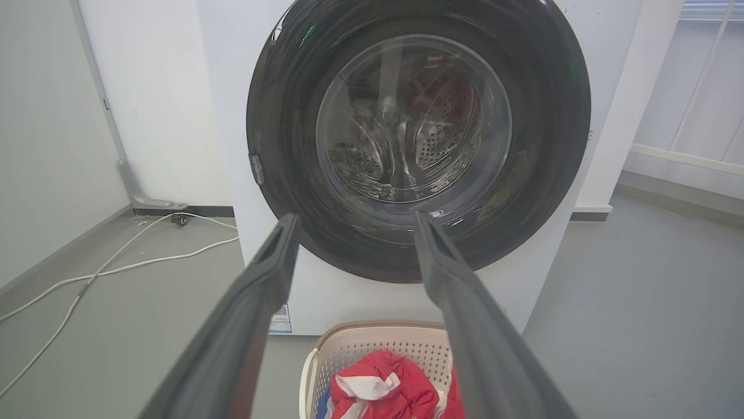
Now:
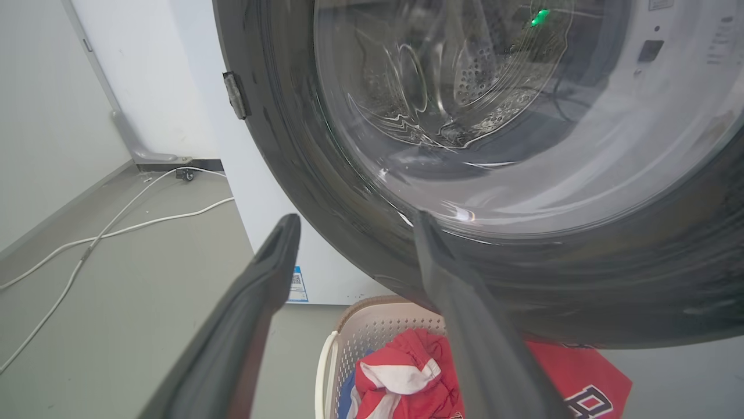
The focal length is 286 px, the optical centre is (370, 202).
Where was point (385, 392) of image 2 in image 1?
[354, 400]
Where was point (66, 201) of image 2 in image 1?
[68, 240]
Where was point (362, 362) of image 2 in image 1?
[337, 375]
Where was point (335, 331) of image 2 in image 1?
[315, 349]
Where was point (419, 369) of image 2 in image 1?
[383, 379]
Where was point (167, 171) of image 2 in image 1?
[163, 216]
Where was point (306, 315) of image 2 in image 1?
[288, 345]
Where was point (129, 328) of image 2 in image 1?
[126, 358]
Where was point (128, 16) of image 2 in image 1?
[147, 84]
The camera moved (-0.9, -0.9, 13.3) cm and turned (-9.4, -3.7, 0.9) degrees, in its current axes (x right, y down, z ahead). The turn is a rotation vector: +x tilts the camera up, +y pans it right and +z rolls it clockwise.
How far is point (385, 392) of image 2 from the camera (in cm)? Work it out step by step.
Match in image 1: (354, 400)
Lens distortion: small
Corrected for the turn = (354, 400) rotated by (9.4, 3.7, -0.9) degrees = (376, 337)
Parallax in y = 337 - 392 = -55 px
Pixels from centre = 337 - 202 = 135 px
Depth = (focal length × move down - pixels from centre × move ahead) / parallax = (286 × (-0.9) - 135 × 13.3) / (-55) = (-257.4 - 1795.5) / (-55) = -2052.9 / (-55) = 37.3 cm
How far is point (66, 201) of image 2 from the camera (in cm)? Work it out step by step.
Match in image 1: (68, 240)
Lens distortion: too large to triangulate
Depth by eye ≈ 80.1 cm
